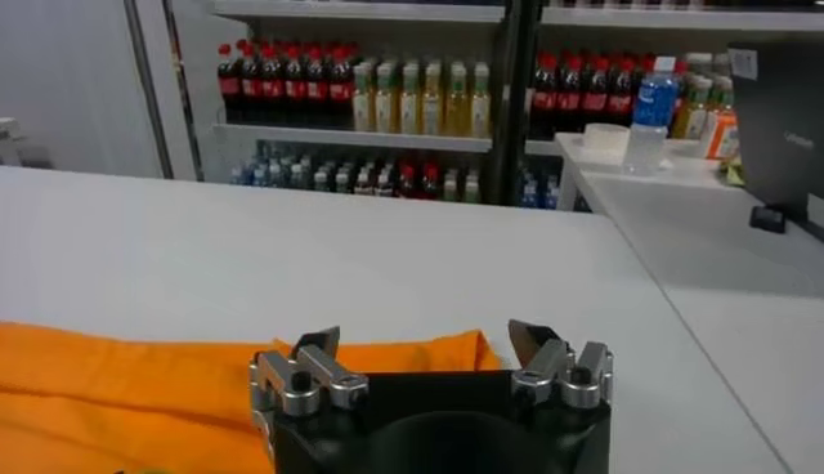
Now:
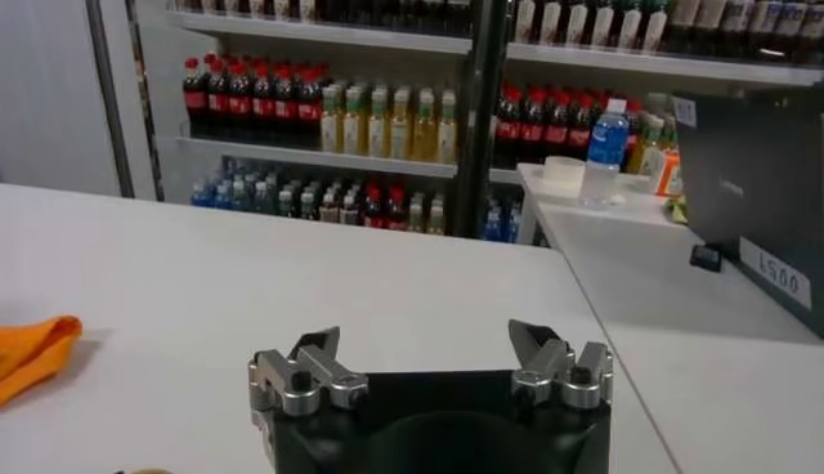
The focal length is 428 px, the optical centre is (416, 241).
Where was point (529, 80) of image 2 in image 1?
[566, 46]
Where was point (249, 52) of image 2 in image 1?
[278, 35]
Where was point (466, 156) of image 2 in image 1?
[501, 129]
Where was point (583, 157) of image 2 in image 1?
[627, 123]
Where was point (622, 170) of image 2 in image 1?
[668, 135]
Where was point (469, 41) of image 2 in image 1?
[501, 9]
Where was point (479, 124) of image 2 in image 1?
[514, 96]
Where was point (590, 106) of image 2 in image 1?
[631, 70]
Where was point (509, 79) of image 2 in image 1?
[544, 46]
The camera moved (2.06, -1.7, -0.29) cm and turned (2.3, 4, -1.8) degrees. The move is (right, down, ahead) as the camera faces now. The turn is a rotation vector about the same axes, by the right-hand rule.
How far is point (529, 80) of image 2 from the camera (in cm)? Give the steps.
Match in image 1: (566, 46)
Lens distortion: small
Corrected for the turn = (566, 46) rotated by (-2.3, -4, 1.8) degrees = (537, 74)
Shift in x = 537 - 529 = 8 px, too small to triangulate
Depth by eye ≈ 139.8 cm
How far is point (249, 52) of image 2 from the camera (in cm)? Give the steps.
Match in image 1: (278, 35)
Lens distortion: small
Corrected for the turn = (278, 35) rotated by (-2.3, -4, 1.8) degrees = (254, 46)
Shift in y = 46 - 52 = -6 px, too small to triangulate
Depth by eye ≈ 152.8 cm
